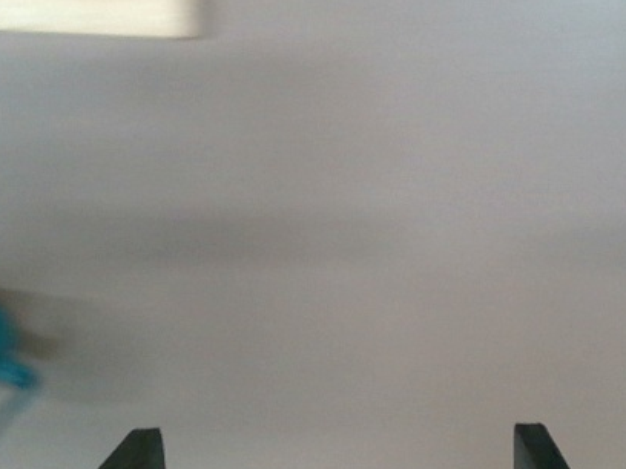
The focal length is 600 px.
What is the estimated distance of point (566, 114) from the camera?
0.338 meters

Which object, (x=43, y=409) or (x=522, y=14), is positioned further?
(x=43, y=409)

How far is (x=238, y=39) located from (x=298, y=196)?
99 millimetres

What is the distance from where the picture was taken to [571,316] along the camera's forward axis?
1.249ft

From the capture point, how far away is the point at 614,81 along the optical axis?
32.9 cm

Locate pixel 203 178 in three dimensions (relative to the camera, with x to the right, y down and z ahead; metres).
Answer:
(-0.066, -0.035, 0.375)

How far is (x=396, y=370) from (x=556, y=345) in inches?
4.32

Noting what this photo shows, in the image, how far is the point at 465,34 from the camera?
0.330 m

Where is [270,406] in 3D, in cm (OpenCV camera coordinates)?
(-2.9, 12.1, 42.5)

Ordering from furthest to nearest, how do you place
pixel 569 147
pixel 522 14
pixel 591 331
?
1. pixel 591 331
2. pixel 569 147
3. pixel 522 14

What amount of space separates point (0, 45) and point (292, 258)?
21.0cm

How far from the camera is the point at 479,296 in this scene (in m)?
0.382

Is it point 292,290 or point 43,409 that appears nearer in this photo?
point 292,290

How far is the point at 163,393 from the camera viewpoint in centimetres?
42.9

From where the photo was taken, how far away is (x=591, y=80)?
33.0 cm

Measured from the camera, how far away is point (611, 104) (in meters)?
0.333

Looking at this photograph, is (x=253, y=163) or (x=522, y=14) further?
(x=253, y=163)

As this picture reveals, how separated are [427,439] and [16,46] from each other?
1.198 feet

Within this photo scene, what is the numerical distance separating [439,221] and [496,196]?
0.126ft

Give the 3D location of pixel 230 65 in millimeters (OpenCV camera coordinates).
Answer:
(-47, -99, 350)

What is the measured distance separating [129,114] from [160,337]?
0.493ft

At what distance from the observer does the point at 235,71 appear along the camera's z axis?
35.1 cm

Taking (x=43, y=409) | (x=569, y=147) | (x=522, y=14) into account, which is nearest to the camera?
(x=522, y=14)
